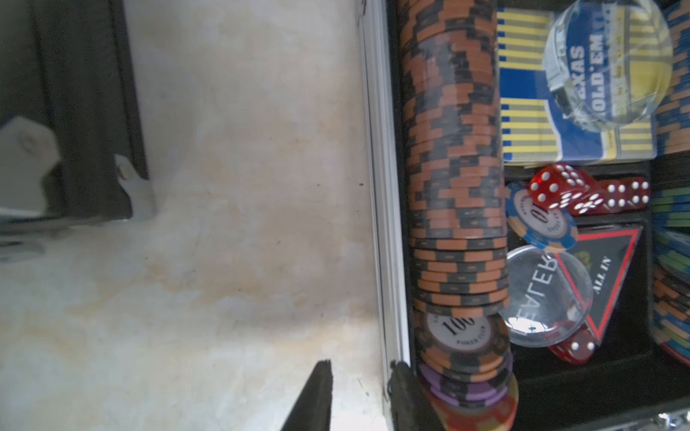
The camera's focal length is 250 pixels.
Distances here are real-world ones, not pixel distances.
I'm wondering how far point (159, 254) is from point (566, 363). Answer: 8.1 in
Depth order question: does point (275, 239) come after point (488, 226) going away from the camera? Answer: yep
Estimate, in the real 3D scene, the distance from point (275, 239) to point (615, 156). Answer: 6.9 in
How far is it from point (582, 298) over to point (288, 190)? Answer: 6.2 in
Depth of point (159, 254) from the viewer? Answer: 4.2 in
